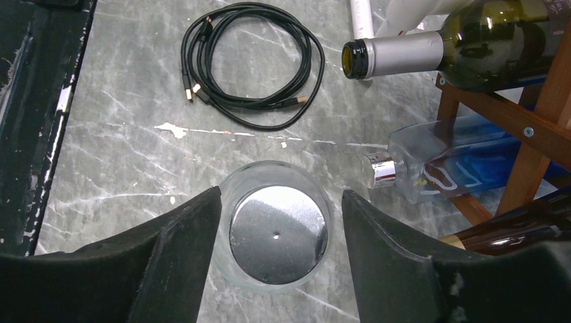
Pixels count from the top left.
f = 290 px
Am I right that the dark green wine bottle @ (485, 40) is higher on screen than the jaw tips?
Yes.

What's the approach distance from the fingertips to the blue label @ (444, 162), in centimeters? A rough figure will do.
9 centimeters.

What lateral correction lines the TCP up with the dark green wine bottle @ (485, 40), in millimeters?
Right by 147 millimeters.

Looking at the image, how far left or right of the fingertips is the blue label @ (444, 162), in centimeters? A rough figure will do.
Right by 14 centimeters.

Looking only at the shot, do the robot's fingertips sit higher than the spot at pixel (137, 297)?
Yes.

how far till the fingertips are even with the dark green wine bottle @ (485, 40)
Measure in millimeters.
122 millimeters.

